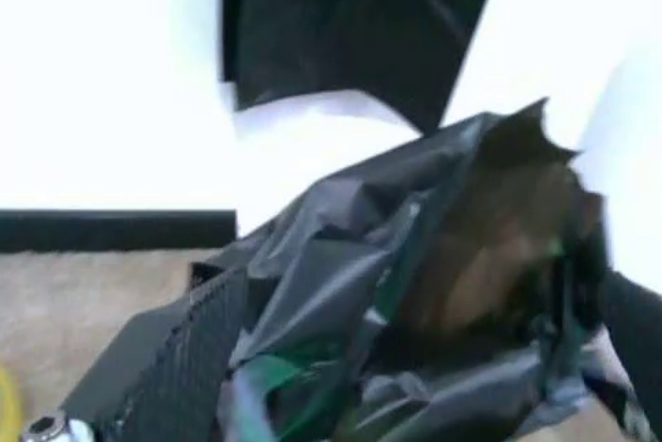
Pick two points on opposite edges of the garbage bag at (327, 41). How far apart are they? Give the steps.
Physical span: about 28.4 cm
Opposite edges: (222, 41), (468, 41)
Span in pixels = 468 - 222 = 246 px
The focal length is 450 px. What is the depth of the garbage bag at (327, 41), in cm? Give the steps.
Depth = focal length * physical span / span in pixels = 450 * 28.4 / 246 = 52.0 cm
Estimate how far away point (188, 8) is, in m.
0.48
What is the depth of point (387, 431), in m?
0.28
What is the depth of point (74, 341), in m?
0.52
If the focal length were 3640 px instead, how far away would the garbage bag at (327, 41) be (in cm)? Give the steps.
Depth = focal length * physical span / span in pixels = 3640 * 28.4 / 246 = 420.2 cm
